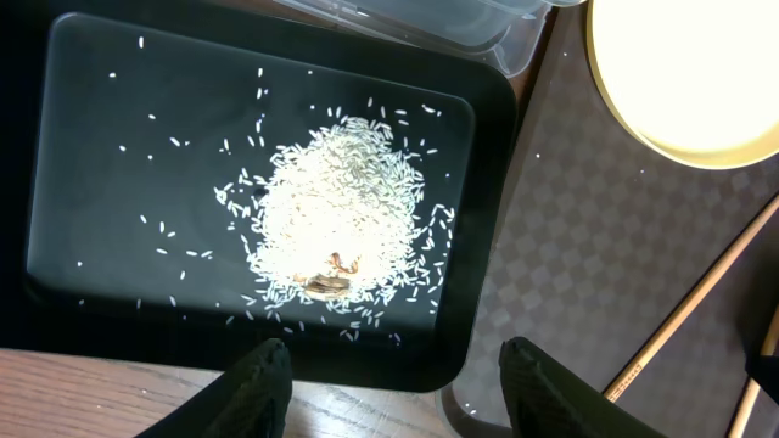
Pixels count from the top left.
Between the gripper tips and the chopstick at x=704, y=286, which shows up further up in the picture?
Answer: The chopstick at x=704, y=286.
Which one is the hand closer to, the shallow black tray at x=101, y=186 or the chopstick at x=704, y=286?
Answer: The shallow black tray.
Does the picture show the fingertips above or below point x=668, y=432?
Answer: Above.
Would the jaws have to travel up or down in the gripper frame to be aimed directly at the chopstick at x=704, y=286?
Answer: Down.
